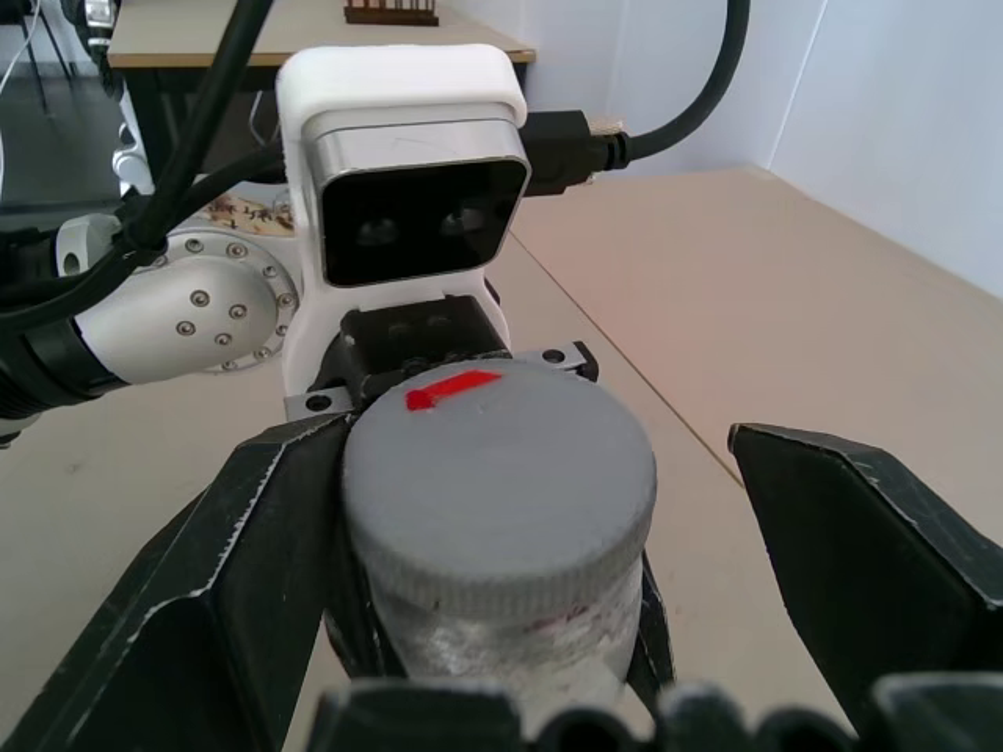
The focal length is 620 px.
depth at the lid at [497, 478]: 3.4 in
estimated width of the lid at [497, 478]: 1.8 in
